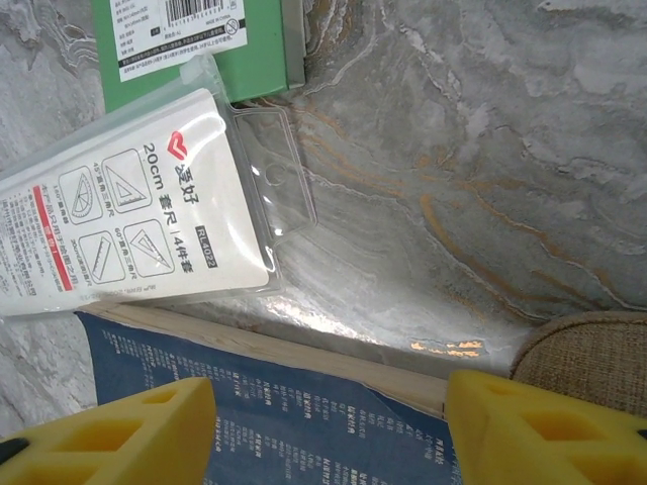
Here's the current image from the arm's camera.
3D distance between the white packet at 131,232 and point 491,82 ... 15.1 cm
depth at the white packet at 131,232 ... 17.2 cm
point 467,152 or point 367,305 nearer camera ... Point 467,152
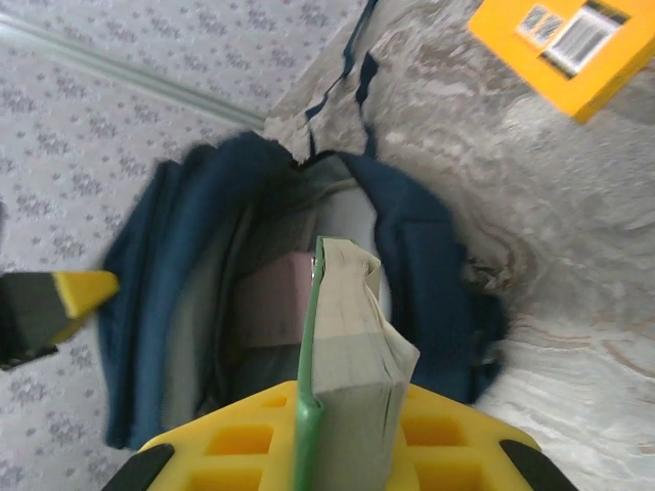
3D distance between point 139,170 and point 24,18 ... 30.3 cm
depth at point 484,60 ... 32.4 cm
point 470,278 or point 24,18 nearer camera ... Point 470,278
